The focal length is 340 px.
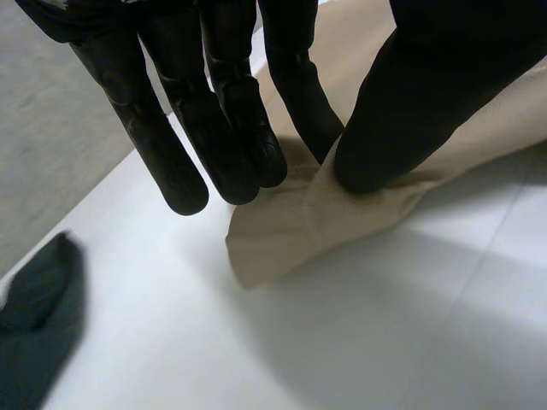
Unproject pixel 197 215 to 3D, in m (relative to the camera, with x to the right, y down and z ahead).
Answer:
(-0.056, 0.006, 0.248)

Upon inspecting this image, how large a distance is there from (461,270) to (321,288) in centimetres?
5.4

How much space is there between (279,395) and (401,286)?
5.9cm

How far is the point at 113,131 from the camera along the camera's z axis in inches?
20.82

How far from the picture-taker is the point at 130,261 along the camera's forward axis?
10.23 inches

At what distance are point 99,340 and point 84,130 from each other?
1.309ft

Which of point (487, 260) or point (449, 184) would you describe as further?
point (449, 184)

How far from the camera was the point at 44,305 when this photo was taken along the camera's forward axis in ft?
0.86

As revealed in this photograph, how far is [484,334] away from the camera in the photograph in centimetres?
9.8

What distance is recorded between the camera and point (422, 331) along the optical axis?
0.11 metres

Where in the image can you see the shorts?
(291, 231)

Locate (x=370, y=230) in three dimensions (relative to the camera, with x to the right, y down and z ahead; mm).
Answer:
(42, 10, 147)

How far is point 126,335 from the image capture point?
0.651 feet

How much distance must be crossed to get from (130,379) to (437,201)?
6.77 inches

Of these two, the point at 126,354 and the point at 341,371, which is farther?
the point at 126,354

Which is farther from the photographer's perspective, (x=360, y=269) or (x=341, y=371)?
(x=360, y=269)

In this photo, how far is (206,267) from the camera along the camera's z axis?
19.8 centimetres

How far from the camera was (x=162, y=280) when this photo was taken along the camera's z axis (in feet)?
0.71
